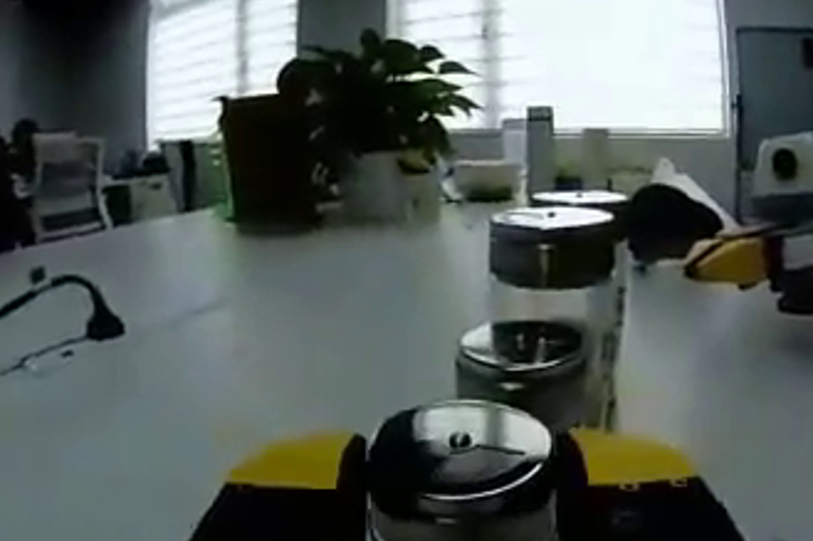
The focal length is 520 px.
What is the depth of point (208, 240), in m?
0.811
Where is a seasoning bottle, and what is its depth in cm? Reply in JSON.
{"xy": [458, 470], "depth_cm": 10.6}
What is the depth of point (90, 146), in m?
2.287
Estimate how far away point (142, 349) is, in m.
0.355
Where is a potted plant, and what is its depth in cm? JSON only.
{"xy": [381, 100], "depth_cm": 96.1}
